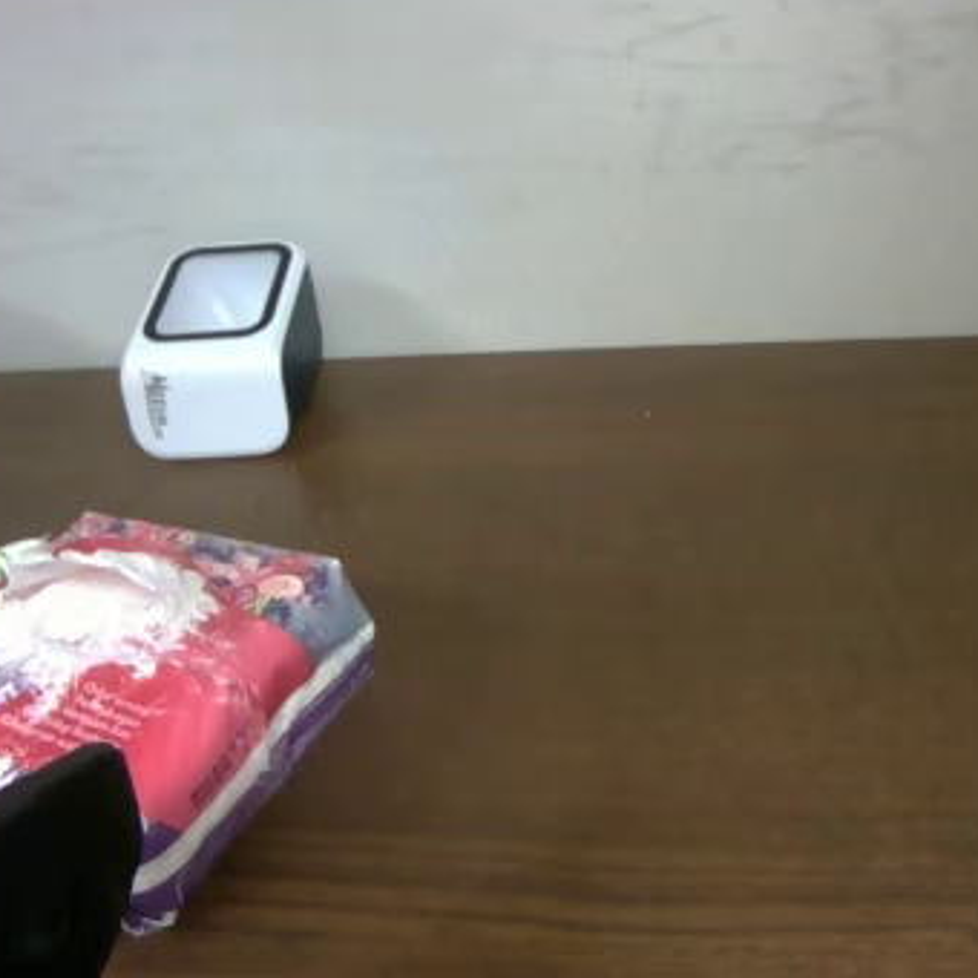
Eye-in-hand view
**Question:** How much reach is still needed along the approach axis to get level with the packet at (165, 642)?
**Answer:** 0.161 m.

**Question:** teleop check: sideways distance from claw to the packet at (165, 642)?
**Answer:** Left: 0.132 m.

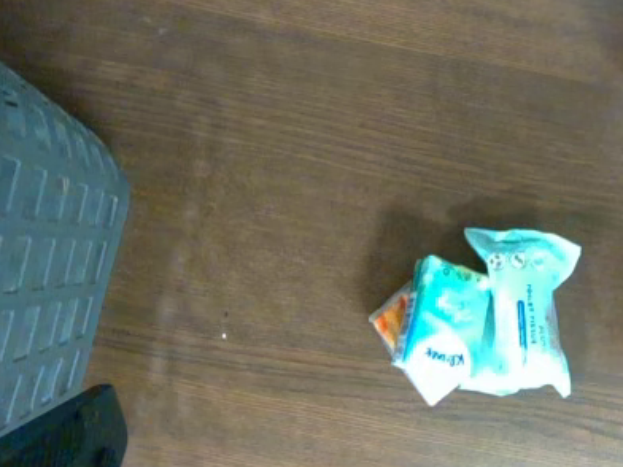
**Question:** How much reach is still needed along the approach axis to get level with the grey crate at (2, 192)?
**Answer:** 0.142 m.

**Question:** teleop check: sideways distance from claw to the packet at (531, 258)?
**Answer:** Right: 0.102 m.

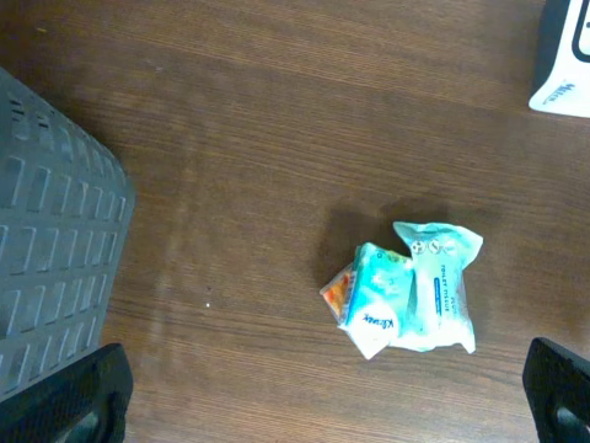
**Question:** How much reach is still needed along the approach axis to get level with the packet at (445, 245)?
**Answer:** 0.236 m.

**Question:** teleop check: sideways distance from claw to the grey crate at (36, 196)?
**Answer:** Left: 0.171 m.

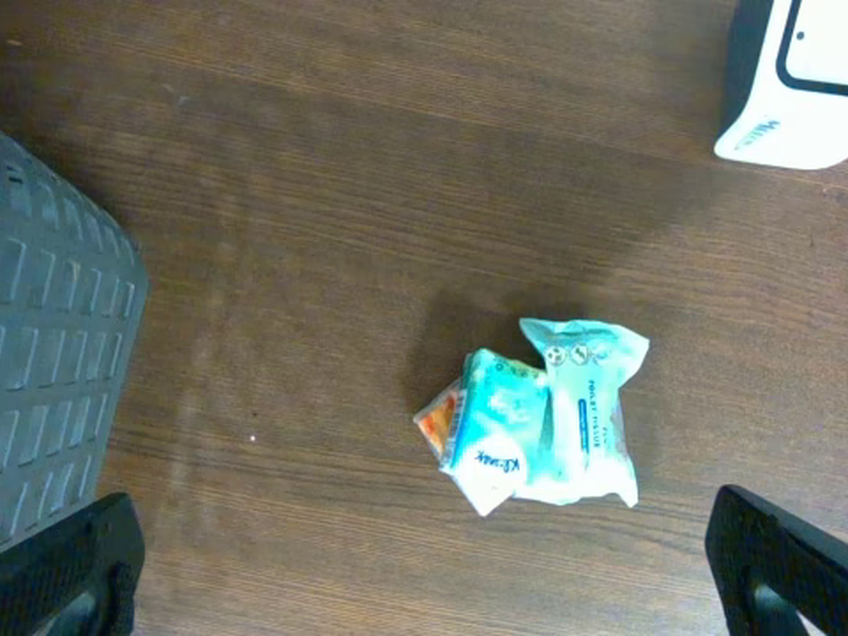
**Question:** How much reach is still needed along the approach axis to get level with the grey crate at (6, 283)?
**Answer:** 0.141 m.

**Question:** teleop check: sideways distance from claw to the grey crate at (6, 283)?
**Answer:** Left: 0.170 m.

